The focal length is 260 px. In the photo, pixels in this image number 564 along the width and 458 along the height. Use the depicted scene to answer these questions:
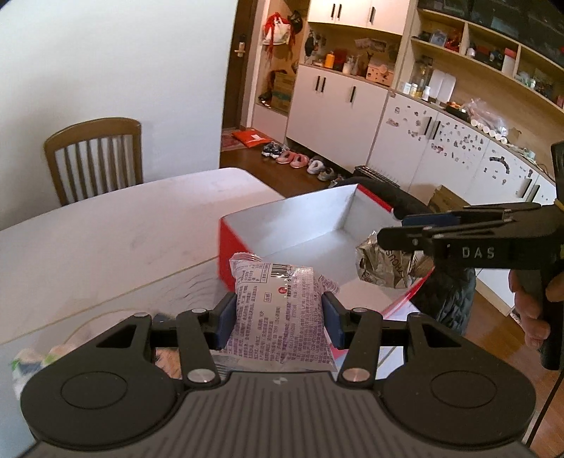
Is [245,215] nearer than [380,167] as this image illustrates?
Yes

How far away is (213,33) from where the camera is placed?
0.933 meters

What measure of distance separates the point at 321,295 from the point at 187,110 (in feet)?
4.110

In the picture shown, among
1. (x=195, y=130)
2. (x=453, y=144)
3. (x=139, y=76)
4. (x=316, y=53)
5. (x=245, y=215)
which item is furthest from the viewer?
(x=316, y=53)

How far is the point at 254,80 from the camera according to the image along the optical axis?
2698 mm

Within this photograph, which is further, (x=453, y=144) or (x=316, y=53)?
(x=316, y=53)

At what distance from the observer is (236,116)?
3.036m

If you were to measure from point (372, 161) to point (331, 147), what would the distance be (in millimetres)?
442

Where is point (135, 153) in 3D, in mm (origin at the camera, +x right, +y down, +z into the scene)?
(-610, -345, 965)

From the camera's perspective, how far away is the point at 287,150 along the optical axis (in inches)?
103.68

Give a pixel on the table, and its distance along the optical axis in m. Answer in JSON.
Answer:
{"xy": [116, 226], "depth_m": 0.438}

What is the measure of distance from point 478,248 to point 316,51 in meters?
2.757

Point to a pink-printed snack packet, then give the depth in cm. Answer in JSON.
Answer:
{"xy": [280, 317], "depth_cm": 13.2}

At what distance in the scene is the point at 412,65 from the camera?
1.553 m

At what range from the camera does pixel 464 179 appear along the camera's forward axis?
143.6 cm

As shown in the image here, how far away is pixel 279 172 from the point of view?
7.898 ft

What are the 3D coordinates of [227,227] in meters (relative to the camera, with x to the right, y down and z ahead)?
(-0.064, -0.009, 0.322)

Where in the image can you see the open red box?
(229, 247)

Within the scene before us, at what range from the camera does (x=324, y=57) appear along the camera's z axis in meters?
2.179

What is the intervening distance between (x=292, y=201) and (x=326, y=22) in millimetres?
2314
